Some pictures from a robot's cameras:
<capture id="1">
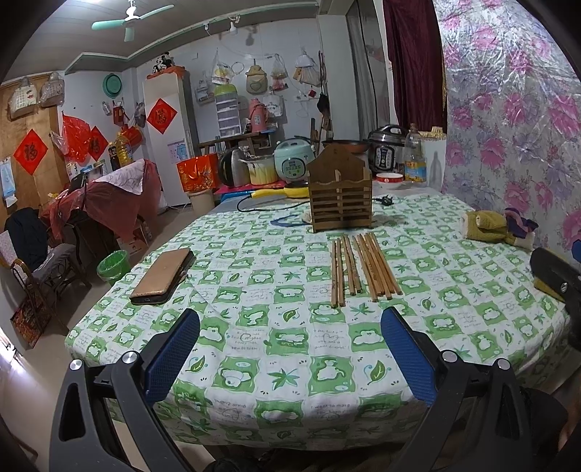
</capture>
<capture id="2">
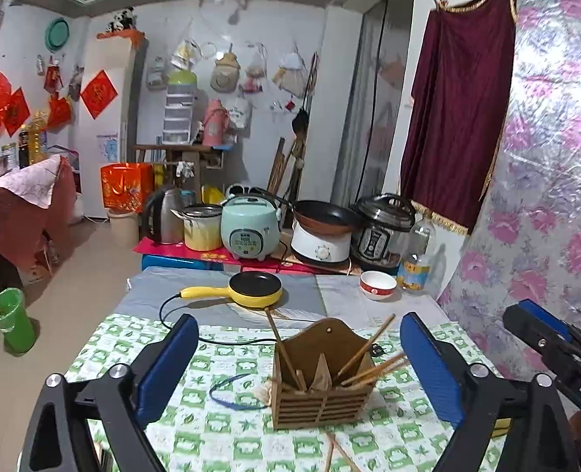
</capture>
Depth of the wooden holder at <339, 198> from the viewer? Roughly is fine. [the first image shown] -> About 48 centimetres from the camera.
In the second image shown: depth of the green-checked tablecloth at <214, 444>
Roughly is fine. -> 29 centimetres.
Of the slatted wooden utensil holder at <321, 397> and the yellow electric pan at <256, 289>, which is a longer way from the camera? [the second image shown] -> It would be the yellow electric pan.
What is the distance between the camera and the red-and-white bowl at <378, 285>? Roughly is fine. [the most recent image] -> Estimated at 77 centimetres.
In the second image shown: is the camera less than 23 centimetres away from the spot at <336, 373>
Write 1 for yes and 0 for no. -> 0
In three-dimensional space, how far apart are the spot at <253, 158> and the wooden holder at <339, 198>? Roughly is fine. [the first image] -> About 77 centimetres, straight-line.
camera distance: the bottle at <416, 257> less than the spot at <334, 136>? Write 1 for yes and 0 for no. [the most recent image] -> 1
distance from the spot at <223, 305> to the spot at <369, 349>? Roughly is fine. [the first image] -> ~21 centimetres
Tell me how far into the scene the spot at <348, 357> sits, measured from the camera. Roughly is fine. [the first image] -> Maybe 20 centimetres.
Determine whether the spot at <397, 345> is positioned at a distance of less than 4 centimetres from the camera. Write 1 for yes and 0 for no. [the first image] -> 0
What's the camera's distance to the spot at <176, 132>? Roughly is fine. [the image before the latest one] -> Somewhere near 205 centimetres.
